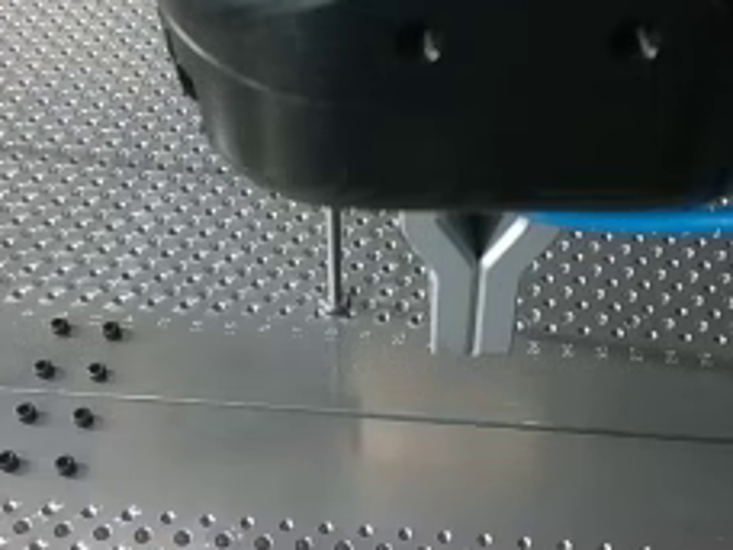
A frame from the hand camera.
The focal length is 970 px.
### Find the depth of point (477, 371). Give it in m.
About 0.561 m.

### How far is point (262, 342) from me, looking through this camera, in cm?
About 57.5 cm.

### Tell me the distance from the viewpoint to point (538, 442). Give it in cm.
About 53.1 cm.

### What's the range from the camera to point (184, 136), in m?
About 0.698 m.

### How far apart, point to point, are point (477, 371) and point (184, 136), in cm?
About 28.2 cm.

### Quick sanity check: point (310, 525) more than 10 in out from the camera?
Yes.

